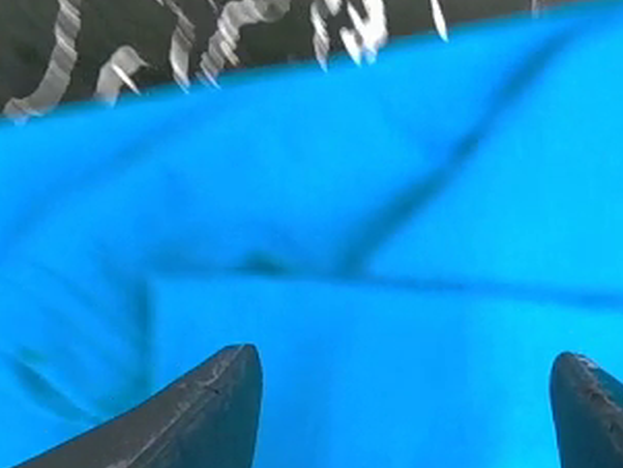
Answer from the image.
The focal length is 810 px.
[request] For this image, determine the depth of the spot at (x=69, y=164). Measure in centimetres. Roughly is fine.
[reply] 22
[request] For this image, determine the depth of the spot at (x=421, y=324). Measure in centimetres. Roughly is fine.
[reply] 21
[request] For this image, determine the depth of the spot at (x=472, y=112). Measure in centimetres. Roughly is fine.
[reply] 22
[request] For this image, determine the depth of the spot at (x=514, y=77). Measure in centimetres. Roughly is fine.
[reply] 22
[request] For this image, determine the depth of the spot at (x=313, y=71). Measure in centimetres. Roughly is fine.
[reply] 22
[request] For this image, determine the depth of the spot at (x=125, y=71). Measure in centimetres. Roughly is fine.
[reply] 23
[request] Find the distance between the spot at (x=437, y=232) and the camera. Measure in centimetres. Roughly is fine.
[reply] 21
